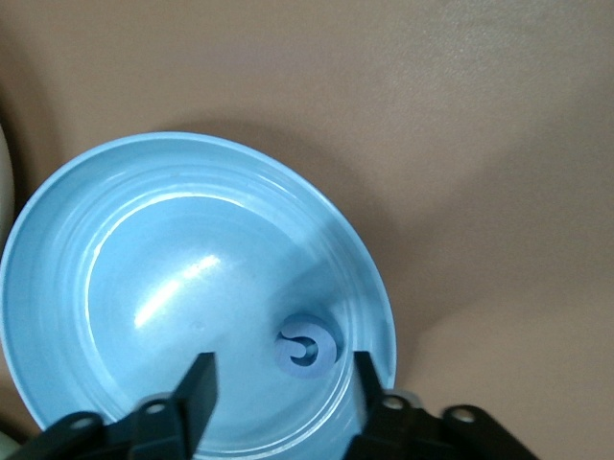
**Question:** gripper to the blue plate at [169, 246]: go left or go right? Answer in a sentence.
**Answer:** Relative to the gripper, the blue plate at [169, 246] is on the left.

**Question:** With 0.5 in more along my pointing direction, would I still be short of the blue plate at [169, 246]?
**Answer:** Yes.

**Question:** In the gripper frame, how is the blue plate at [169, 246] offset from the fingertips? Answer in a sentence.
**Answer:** In the end effector's own frame, reaching the blue plate at [169, 246] takes a move of 2.4 in to the left, 1.9 in up and 1.3 in forward.

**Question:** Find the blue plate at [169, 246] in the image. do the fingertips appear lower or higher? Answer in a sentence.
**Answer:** The fingertips are lower in the image.

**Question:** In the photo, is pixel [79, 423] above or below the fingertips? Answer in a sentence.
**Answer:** In the photo, pixel [79, 423] is below the fingertips.

